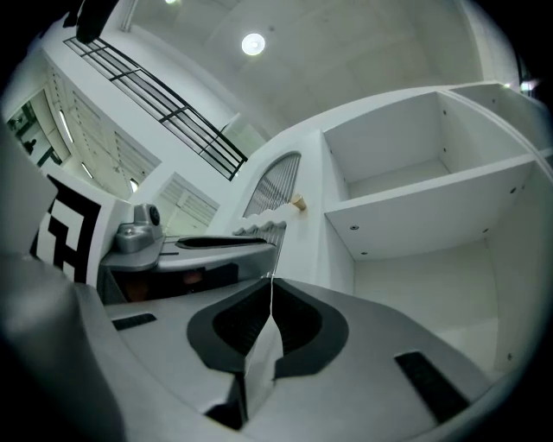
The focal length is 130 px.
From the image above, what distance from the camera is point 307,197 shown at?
221 millimetres

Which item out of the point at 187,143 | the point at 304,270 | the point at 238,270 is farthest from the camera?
the point at 187,143

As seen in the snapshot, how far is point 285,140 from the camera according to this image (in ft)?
4.899

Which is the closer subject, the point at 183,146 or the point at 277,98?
the point at 183,146

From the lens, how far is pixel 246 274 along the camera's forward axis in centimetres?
9.9

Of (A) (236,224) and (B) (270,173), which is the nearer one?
(A) (236,224)

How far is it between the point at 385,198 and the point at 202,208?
2.514m

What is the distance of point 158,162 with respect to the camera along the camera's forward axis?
4.169 ft

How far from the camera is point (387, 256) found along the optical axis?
0.847 ft

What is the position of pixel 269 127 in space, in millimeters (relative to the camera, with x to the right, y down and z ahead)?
(-133, -2404, 3062)

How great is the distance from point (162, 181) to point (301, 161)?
1.702 metres

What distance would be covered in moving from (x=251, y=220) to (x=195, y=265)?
0.762ft

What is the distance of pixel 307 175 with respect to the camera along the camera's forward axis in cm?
25.7

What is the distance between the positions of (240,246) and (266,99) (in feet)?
14.360

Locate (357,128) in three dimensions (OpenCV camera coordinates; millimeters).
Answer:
(250, -271, 309)

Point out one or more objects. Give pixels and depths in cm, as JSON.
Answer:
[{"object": "knob", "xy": [297, 202], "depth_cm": 19.6}]

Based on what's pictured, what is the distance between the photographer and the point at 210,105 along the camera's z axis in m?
2.300

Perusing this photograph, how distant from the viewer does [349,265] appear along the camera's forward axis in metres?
0.262
